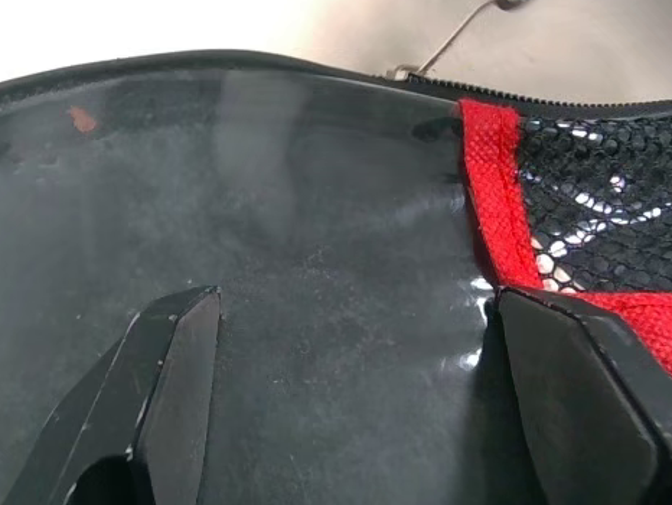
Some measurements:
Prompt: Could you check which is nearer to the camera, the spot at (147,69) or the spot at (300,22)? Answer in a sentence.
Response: The nearer to the camera, of the spot at (147,69) and the spot at (300,22), is the spot at (147,69).

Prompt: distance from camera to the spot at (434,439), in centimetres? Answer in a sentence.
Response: Along the camera's viewing axis, the spot at (434,439) is 9.4 cm out.

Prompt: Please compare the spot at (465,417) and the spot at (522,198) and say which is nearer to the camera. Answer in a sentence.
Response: Measured from the camera, the closer of the spot at (465,417) and the spot at (522,198) is the spot at (465,417).

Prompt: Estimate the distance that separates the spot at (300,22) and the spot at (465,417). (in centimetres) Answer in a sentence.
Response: The estimated distance from the spot at (465,417) to the spot at (300,22) is 12.9 cm.

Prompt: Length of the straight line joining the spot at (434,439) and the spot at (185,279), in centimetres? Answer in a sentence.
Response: Measured in 3D, the distance from the spot at (434,439) to the spot at (185,279) is 5.5 cm.

